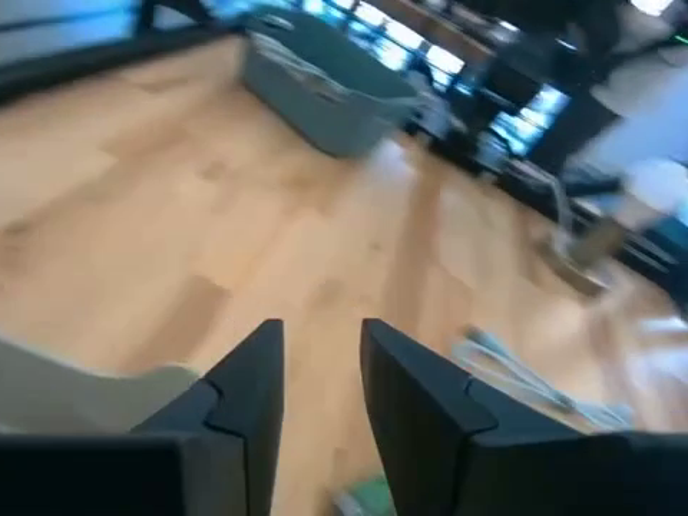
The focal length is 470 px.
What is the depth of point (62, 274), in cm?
26.1
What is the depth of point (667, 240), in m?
0.66
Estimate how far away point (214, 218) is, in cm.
35.2
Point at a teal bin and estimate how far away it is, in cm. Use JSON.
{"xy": [344, 99], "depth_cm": 46.3}
